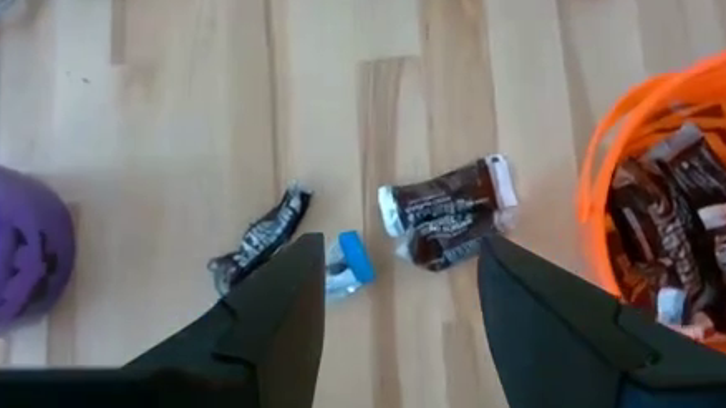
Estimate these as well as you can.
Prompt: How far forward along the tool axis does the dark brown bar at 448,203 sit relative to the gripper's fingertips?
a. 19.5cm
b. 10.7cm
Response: a. 19.5cm

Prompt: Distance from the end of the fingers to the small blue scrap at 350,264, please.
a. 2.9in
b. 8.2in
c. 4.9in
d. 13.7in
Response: b. 8.2in

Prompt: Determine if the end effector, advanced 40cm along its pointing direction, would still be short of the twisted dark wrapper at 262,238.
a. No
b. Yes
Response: a. No

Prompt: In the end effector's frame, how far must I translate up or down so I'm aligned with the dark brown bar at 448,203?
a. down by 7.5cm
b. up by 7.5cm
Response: a. down by 7.5cm

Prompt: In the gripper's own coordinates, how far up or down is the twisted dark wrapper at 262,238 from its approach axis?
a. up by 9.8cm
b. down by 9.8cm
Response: b. down by 9.8cm

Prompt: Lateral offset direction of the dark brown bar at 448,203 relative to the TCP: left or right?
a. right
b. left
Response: a. right

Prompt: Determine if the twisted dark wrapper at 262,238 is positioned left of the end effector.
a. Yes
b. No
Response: a. Yes

